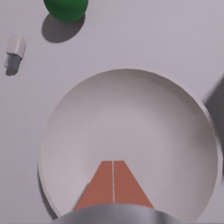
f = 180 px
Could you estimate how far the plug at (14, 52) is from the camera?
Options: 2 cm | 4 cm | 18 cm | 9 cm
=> 18 cm
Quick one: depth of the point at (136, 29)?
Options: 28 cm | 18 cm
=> 18 cm
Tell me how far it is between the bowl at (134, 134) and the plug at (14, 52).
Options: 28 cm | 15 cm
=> 15 cm
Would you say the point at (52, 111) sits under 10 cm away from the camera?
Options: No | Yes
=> No
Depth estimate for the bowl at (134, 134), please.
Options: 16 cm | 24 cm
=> 16 cm
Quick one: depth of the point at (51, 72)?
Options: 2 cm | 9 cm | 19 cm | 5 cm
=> 19 cm
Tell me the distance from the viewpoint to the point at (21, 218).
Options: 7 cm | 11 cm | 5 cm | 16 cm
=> 16 cm
